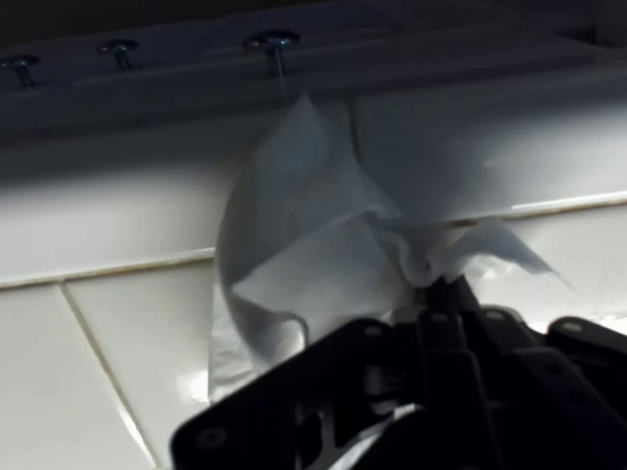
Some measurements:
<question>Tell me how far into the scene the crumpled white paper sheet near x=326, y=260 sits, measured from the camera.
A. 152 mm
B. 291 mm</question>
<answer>A</answer>
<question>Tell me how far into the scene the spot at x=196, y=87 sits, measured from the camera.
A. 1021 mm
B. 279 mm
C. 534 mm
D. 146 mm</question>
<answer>B</answer>
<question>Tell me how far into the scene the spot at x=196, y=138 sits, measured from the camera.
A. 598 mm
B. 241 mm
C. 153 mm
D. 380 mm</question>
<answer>C</answer>
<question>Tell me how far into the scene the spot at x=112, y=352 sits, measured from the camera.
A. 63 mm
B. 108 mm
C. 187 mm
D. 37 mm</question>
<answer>C</answer>
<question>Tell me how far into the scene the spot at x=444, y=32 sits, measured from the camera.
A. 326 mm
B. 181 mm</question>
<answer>A</answer>
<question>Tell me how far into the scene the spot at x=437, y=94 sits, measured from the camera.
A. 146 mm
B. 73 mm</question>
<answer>A</answer>
